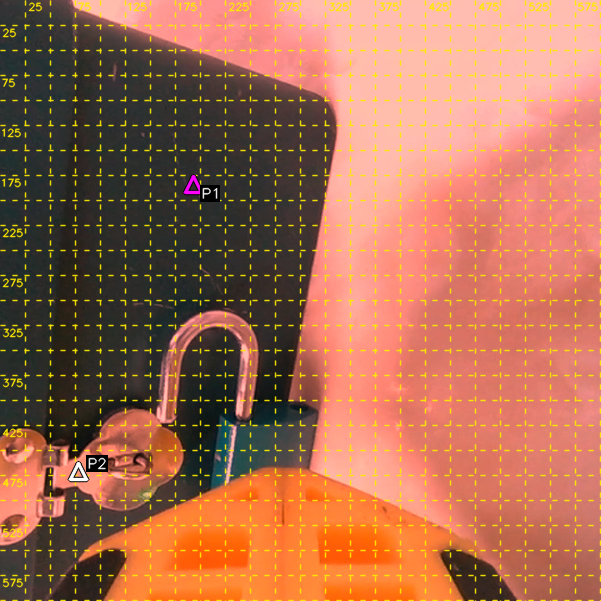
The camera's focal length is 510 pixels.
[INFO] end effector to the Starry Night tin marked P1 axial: 33 millimeters
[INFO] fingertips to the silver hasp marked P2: 40 millimeters
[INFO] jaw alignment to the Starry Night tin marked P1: left: 18 millimeters, then up: 50 millimeters
